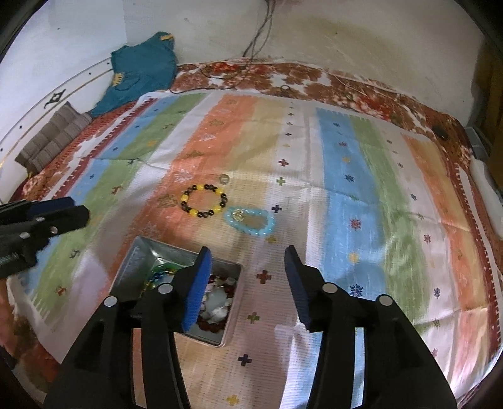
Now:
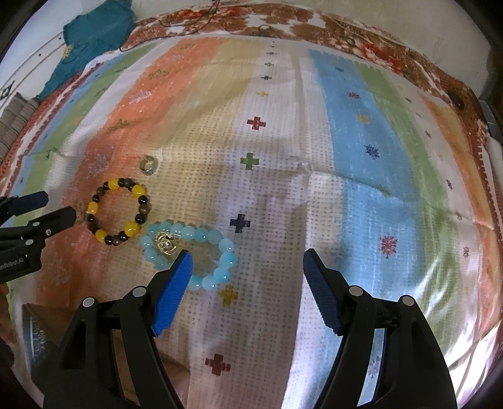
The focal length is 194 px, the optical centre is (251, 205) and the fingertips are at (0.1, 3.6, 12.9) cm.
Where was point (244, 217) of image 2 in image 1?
[278, 206]
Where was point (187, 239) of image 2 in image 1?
[250, 214]
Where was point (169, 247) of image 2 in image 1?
[240, 217]
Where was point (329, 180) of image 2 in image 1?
[320, 190]
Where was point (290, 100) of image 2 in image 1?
[302, 150]
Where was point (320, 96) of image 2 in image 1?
[320, 147]
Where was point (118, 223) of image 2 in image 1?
[206, 206]
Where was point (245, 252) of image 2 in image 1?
[279, 221]
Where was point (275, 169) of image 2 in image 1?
[293, 185]
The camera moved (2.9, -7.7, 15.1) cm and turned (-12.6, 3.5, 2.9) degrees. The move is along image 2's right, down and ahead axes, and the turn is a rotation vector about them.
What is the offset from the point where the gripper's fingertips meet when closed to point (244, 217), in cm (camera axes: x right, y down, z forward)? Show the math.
Match in image 1: (278, 206)
Lens distortion: small
Corrected for the turn = (278, 206) rotated by (12.6, -3.5, -2.9) degrees = (265, 162)
Shift in y = 162 − 217 = -55 px
Pixels from centre = 162 − 205 = -43 px
Depth = (focal length × move down − pixels from centre × move ahead) ÷ shift = (194 × (-7.7) − (-43) × 15.1) ÷ (-55) = (-1493.8 − (-649.3)) ÷ (-55) = -844.5 ÷ (-55) = 15.4 cm
Right of the camera = (x − centre x) × depth ÷ focal length = (244 − 251) × 15.4 ÷ 194 = -0.6 cm
Down from the camera = (y − centre y) × depth ÷ focal length = (217 − 205) × 15.4 ÷ 194 = 1.0 cm
From the fingertips = (right, down, depth) − fingertips = (-0.6, 1.0, 15.4) − (0.1, 3.6, 12.9) = (-0.7, -2.6, 2.5) cm
Between the fingers? no
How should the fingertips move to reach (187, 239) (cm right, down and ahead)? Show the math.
Match in image 1: (250, 214)
Lens distortion: small
Corrected for the turn = (250, 214) rotated by (12.6, -3.5, -2.9) degrees = (237, 171)
Shift in y = 171 − 239 = -68 px
Pixels from centre = 171 − 205 = -34 px
Depth = (focal length × move down − pixels from centre × move ahead) ÷ shift = (194 × (-7.7) − (-34) × 15.1) ÷ (-68) = (-1493.8 − (-513.4)) ÷ (-68) = -980.4 ÷ (-68) = 14.4 cm
Right of the camera ≈ -4.9 cm
Down from the camera ≈ 2.7 cm
From the fingertips = (right, down, depth) − fingertips = (-4.9, 2.7, 14.4) − (0.1, 3.6, 12.9) = (-5.0, -0.9, 1.5) cm
Between the fingers? no
